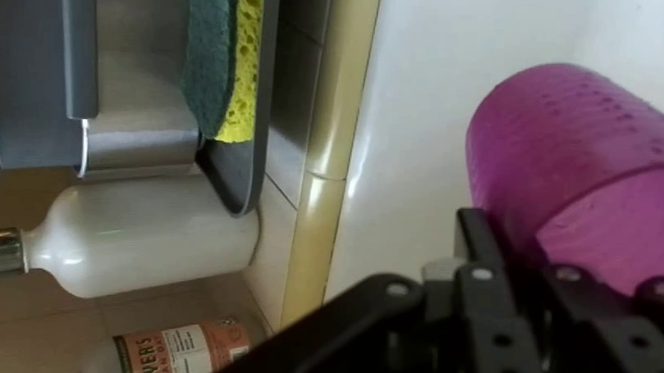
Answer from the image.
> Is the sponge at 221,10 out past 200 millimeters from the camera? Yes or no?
yes
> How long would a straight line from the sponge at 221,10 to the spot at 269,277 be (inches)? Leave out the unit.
8.9
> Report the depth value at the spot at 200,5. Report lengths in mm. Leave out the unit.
315
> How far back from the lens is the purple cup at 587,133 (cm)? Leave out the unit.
13.8
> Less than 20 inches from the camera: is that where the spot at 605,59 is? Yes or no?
yes
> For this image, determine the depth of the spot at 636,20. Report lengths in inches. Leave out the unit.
14.2
